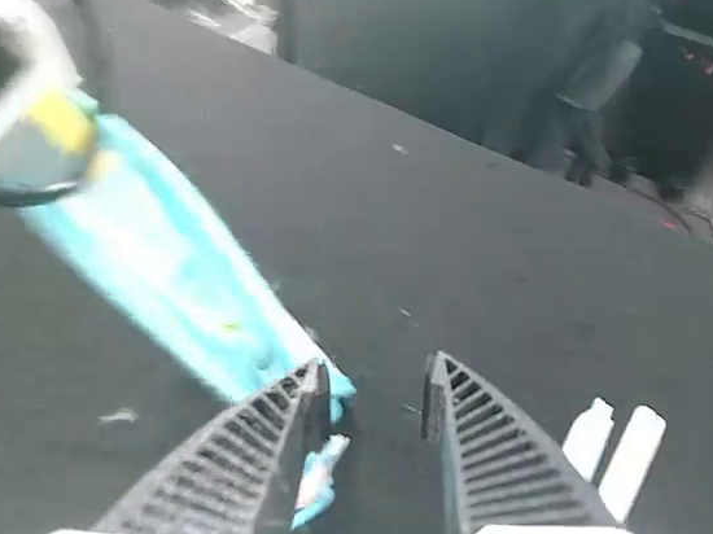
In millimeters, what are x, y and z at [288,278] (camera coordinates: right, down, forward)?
(-45, 7, 387)

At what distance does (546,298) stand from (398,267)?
0.099 meters

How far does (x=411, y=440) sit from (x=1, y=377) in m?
0.231

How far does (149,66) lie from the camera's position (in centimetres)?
53.3

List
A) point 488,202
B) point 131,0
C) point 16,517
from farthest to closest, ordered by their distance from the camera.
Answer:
1. point 131,0
2. point 488,202
3. point 16,517

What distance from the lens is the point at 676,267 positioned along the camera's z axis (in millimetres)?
407

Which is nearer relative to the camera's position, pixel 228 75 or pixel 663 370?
pixel 663 370

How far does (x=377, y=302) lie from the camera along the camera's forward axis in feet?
1.244

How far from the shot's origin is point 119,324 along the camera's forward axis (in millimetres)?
360

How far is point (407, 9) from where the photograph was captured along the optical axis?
698 mm

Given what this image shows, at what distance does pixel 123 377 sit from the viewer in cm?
33.8

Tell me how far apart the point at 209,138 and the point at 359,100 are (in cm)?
13.3

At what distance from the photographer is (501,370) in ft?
1.152

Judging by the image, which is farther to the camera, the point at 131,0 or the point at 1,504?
the point at 131,0

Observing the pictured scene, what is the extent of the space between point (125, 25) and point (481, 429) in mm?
595

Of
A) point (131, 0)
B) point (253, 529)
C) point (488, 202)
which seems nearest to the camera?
point (253, 529)

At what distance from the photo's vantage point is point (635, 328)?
374 mm

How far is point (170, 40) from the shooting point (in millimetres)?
561

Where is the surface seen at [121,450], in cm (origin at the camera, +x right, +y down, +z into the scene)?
(-12.3, 9.6, 31.2)

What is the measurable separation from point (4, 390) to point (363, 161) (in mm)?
284

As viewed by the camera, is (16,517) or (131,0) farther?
(131,0)

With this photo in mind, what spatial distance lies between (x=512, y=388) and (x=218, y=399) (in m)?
0.169

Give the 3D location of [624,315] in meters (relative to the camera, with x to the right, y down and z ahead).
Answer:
(0.173, 0.031, 0.379)
